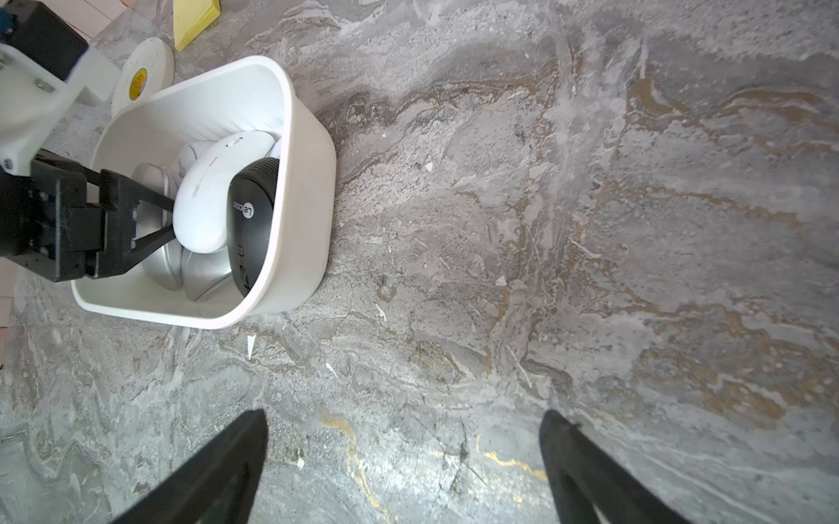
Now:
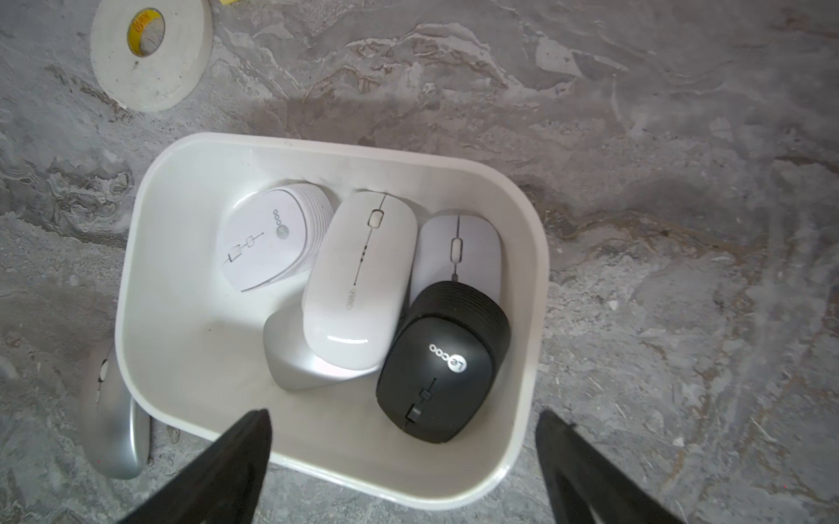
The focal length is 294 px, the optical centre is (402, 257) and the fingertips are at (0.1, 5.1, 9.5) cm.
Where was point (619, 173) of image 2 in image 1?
[423, 56]
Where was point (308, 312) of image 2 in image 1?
[175, 213]
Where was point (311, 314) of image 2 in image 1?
[176, 213]
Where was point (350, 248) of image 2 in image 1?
[206, 161]
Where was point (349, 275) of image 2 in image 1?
[199, 176]
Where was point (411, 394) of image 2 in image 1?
[236, 256]
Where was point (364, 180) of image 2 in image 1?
[230, 119]
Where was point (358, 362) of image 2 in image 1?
[209, 243]
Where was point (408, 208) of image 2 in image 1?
[269, 136]
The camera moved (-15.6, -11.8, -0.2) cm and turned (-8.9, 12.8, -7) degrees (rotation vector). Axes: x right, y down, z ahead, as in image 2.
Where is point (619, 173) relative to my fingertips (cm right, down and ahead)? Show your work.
Match in image 1: (423, 56)
Lens distortion: small
With the camera's turn undone = (423, 56) rotated by (8.9, -12.8, 7) degrees = (386, -19)
Disparity in x = 386 − 619 = -233 px
Pixels from centre = 386 − 402 = -16 px
Depth = (focal length × move right − pixels from centre × move ahead) / disparity = (294 × (-15.6) − (-16) × (-0.2)) / (-233) = (-4586.4 − 3.2) / (-233) = -4589.6 / (-233) = 19.7 cm
Right of the camera ≈ 14.6 cm
Down from the camera ≈ -5.3 cm
From the fingertips = (right, down, depth) − fingertips = (14.6, -5.3, 19.7) − (0.1, 5.1, 9.5) = (14.5, -10.4, 10.2) cm
If I closed now, would that point be between the fingertips? no
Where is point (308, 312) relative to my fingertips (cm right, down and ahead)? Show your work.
Match in image 1: (175, 213)
Lens distortion: small
With the camera's turn undone = (175, 213) rotated by (8.9, -12.8, 7) degrees = (42, 106)
Disparity in x = 42 − 308 = -266 px
Pixels from centre = 42 − 402 = -360 px
Depth = (focal length × move right − pixels from centre × move ahead) / disparity = (294 × (-15.6) − (-360) × (-0.2)) / (-266) = (-4586.4 − 72) / (-266) = -4658.4 / (-266) = 17.5 cm
Right of the camera ≈ -5.6 cm
Down from the camera ≈ 3.0 cm
From the fingertips = (right, down, depth) − fingertips = (-5.6, 3.0, 17.5) − (0.1, 5.1, 9.5) = (-5.7, -2.1, 8.0) cm
If I closed now, would that point be between the fingertips? no
